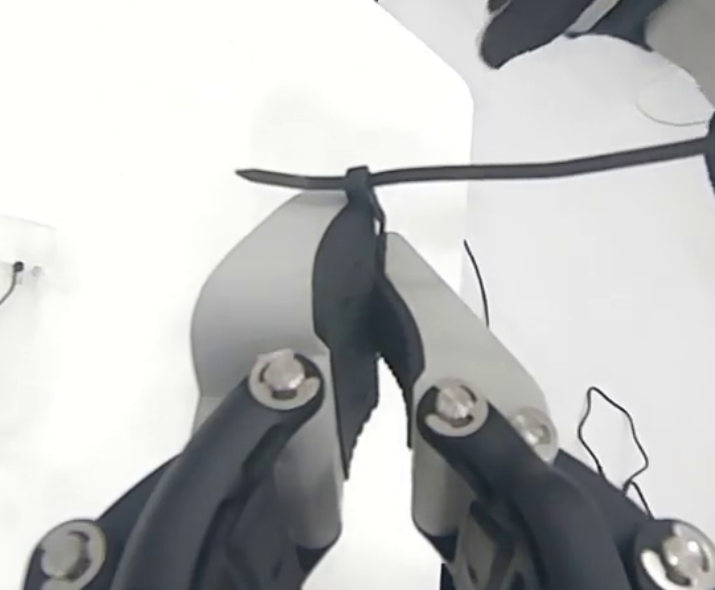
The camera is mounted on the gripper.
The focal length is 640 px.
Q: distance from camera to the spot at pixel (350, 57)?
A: 0.529 m
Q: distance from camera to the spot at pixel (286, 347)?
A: 0.095 m
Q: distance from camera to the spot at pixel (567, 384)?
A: 1.874 m
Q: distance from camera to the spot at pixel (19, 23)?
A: 0.341 m
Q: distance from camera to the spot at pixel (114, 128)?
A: 0.359 m
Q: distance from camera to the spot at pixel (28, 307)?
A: 0.297 m
